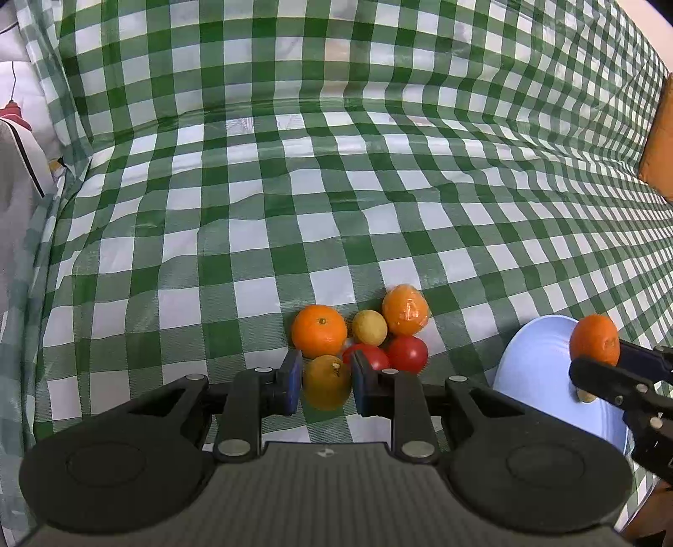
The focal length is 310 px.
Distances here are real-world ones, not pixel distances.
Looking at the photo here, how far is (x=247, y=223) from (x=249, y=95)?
7.56 inches

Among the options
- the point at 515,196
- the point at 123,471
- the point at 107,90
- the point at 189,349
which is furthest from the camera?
the point at 515,196

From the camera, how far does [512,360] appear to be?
0.222 m

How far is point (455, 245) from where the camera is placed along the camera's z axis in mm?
288

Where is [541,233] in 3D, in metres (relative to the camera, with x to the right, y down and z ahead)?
(0.268, -0.059, 0.321)

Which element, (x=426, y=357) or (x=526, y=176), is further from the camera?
(x=526, y=176)

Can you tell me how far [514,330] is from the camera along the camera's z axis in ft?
0.826

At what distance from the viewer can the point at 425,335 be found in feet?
0.795

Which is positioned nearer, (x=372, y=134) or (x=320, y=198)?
(x=320, y=198)

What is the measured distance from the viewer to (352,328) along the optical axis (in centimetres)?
22.9

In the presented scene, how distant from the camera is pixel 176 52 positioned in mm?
256

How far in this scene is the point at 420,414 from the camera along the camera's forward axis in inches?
2.92

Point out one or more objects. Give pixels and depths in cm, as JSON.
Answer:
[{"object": "yellow lemon", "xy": [369, 327], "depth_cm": 22.2}, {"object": "dull orange fruit", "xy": [326, 382], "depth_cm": 13.3}]

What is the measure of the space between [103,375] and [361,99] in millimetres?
431

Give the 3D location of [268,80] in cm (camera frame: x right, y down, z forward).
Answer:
(-7.4, -24.5, 32.3)

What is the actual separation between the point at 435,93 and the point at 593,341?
0.413 meters

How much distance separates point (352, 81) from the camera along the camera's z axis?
1.155 feet

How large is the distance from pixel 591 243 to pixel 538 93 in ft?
0.961
